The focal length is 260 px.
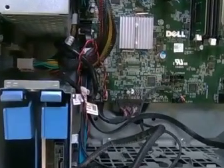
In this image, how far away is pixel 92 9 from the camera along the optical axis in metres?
0.339

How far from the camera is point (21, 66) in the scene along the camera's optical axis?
24.8cm

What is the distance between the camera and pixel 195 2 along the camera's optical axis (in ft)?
1.192

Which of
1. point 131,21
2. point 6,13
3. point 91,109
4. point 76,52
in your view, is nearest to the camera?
point 6,13

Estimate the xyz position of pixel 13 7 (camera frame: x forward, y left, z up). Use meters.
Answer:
(0.192, 0.074, 0.057)

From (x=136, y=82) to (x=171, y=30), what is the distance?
8.5 cm

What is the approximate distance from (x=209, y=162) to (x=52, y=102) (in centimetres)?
20.4

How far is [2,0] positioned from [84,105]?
0.148 m

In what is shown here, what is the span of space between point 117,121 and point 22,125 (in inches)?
6.65

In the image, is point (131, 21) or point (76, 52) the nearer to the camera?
point (76, 52)

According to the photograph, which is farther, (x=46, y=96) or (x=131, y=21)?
(x=131, y=21)

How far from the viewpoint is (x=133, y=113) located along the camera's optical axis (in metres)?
0.361

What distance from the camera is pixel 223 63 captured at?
386 millimetres

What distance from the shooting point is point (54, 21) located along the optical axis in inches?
8.69

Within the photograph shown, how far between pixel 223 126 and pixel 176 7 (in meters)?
0.185

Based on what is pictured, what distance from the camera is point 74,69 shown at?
292mm

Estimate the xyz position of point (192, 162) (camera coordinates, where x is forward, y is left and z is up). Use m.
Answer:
(0.311, -0.092, -0.091)

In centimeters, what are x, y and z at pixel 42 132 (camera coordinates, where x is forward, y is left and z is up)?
(20.9, 5.7, -4.0)

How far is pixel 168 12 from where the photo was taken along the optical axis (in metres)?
0.365

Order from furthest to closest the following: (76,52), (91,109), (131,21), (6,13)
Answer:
(131,21) → (91,109) → (76,52) → (6,13)

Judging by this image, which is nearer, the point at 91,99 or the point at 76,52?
the point at 76,52

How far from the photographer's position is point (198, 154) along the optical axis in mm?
340

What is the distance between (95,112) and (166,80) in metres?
0.119
